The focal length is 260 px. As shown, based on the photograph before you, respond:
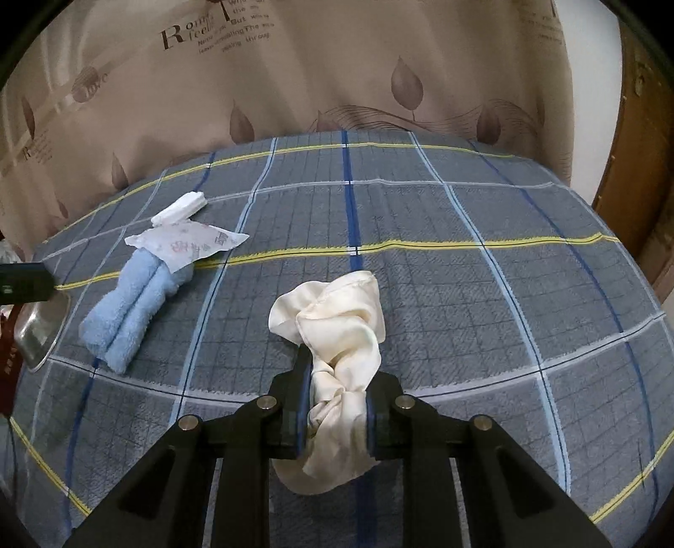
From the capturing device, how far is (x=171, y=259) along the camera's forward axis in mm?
160

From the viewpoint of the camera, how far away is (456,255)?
178mm

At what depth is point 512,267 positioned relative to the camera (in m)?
0.164

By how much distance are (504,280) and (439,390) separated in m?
0.098

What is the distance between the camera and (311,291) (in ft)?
0.429

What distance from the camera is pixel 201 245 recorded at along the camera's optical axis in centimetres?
19.1

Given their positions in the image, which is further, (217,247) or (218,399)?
(217,247)

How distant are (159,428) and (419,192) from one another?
0.292m

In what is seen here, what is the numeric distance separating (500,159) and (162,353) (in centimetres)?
47.5

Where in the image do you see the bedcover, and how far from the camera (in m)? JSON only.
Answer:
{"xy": [485, 295], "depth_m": 0.151}

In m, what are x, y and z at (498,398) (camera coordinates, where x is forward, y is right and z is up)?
(0.106, 0.084, -0.058)

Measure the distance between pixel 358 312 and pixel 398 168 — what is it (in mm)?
238

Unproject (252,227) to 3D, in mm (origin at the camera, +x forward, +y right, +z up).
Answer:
(224, -76, 53)

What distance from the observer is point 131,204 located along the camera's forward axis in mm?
325

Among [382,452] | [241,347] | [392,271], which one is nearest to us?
[382,452]

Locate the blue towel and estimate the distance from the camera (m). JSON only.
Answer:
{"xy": [131, 312], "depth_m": 0.139}

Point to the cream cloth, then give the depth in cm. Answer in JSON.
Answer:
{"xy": [337, 321], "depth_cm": 10.4}

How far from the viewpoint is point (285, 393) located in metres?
0.084

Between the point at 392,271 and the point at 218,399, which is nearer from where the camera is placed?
the point at 218,399

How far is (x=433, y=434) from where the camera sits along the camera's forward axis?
0.062m
